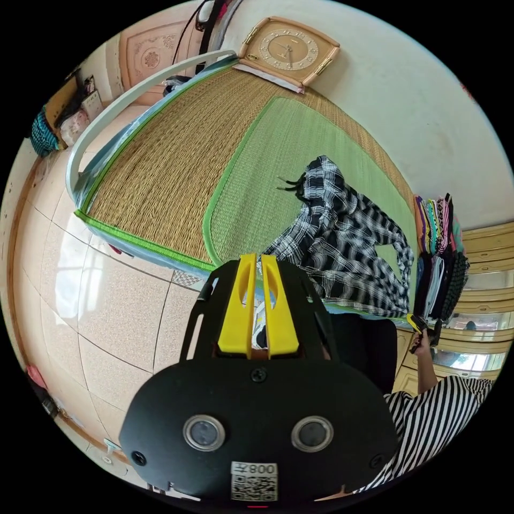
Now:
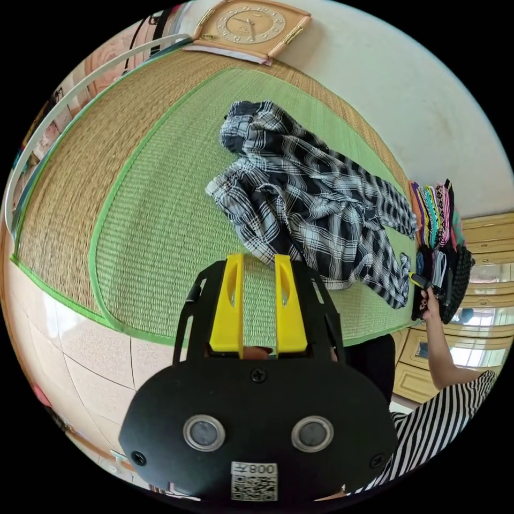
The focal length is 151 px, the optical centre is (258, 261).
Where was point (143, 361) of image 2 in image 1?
[169, 343]
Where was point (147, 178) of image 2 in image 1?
[246, 181]
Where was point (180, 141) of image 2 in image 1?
[262, 160]
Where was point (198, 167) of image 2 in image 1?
[276, 180]
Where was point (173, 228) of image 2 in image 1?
[265, 214]
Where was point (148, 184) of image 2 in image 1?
[247, 184]
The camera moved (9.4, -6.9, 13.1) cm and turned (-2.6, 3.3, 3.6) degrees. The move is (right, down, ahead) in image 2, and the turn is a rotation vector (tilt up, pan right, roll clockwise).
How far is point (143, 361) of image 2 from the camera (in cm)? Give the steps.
Same point in image 1: (169, 343)
Lens distortion: too large to triangulate
Estimated depth ≈ 57.1 cm
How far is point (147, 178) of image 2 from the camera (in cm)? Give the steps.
Same point in image 1: (246, 181)
Lens distortion: too large to triangulate
Estimated depth ≈ 14.8 cm
